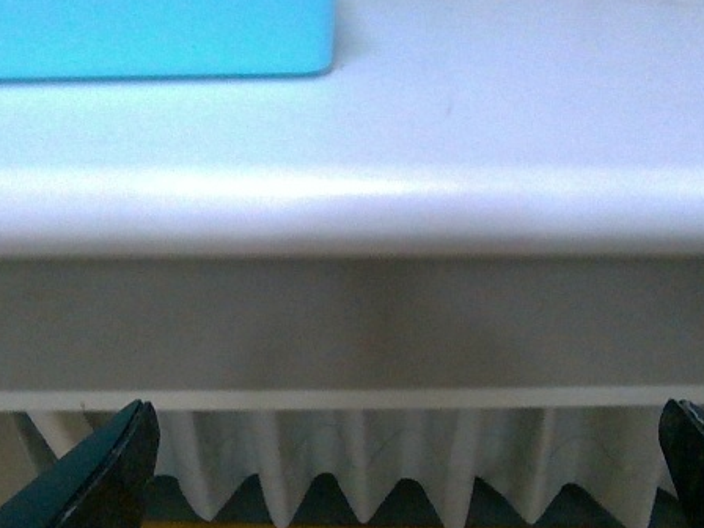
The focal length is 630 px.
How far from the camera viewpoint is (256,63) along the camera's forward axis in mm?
255

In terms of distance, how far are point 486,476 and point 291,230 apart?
772 millimetres

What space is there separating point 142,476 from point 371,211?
113 millimetres

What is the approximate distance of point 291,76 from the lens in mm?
260

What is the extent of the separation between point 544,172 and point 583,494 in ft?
2.831

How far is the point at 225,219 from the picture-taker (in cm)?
18.6

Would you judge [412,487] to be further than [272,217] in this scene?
Yes

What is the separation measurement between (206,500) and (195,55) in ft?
2.471

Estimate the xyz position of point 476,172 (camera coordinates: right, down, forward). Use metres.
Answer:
(0.039, -0.028, 0.196)

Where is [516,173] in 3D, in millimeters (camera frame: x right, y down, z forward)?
(51, -28, 196)

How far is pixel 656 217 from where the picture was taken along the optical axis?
0.633 feet

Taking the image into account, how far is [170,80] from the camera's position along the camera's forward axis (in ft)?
0.836

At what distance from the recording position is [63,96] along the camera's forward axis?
240 millimetres

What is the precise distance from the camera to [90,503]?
7.7cm

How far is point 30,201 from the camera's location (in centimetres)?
18.4

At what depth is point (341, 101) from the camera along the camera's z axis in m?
0.242

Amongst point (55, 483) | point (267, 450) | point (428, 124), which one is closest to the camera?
point (55, 483)

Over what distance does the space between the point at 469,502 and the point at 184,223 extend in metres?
0.769

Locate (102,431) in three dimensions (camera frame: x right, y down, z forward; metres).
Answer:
(-0.035, 0.024, 0.088)

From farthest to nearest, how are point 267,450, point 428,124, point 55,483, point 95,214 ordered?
1. point 267,450
2. point 428,124
3. point 95,214
4. point 55,483

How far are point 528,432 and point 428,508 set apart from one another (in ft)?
0.678

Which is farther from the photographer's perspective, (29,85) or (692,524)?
(29,85)

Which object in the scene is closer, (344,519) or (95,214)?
(95,214)
